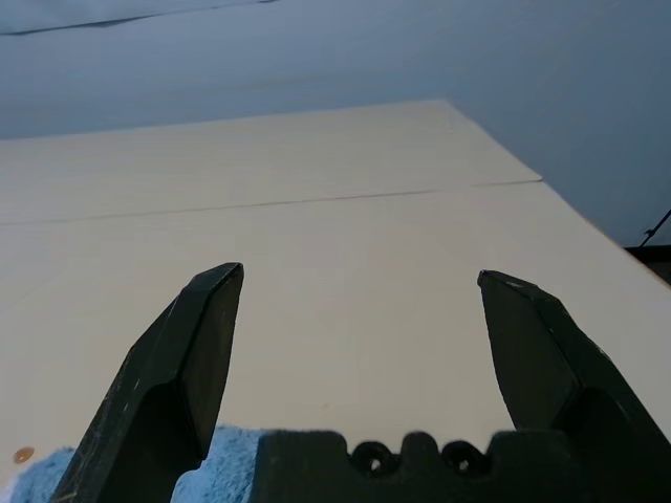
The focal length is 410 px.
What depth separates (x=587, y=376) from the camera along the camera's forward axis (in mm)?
76

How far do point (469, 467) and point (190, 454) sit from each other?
0.190 feet

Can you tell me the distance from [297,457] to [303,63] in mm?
809

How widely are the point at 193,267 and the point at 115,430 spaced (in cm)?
31.3

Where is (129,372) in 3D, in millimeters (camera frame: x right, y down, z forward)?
(-37, 22, 75)

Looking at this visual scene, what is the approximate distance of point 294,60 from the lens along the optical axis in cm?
76.7

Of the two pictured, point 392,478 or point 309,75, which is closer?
point 392,478

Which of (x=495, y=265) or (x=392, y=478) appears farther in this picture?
(x=495, y=265)

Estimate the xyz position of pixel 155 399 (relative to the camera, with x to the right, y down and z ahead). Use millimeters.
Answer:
(-31, 26, 73)

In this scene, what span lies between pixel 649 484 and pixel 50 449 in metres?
0.251

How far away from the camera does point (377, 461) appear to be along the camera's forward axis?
60 mm

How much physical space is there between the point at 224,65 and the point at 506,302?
0.789 metres

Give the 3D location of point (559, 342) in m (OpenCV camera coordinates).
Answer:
(0.047, 0.019, 0.084)

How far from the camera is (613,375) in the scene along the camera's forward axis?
77 mm

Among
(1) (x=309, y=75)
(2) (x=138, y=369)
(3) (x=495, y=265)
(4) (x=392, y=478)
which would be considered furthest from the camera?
(1) (x=309, y=75)

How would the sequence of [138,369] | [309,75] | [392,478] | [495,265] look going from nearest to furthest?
1. [392,478]
2. [138,369]
3. [495,265]
4. [309,75]

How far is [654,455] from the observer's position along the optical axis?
2.53 inches

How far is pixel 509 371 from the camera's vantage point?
10.3cm

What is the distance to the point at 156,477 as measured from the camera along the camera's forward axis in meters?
0.073

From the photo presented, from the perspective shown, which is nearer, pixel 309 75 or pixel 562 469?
pixel 562 469

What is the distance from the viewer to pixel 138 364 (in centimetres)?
7.7

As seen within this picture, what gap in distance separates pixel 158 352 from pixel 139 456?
0.060 feet

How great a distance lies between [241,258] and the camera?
1.214 ft
